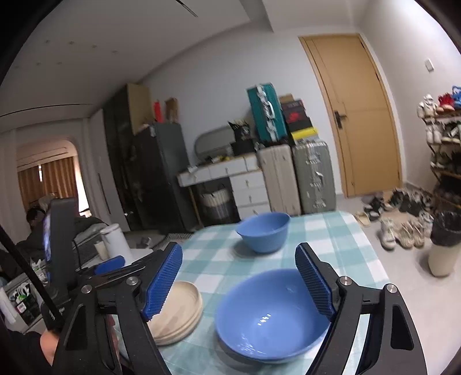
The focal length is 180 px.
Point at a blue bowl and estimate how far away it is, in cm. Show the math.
Pixel: (271, 234)
Edge pixels: (242, 237), (287, 228)
Size in pixels = sqrt((287 - 242)^2 + (237 - 228)^2) = 46 px
Real size: about 12.7 cm
Depth = focal length * real size / size in pixels = 180 * 12.7 / 46 = 49.7 cm
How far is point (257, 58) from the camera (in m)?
1.69
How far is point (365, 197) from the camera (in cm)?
172.3
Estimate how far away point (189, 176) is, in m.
1.90
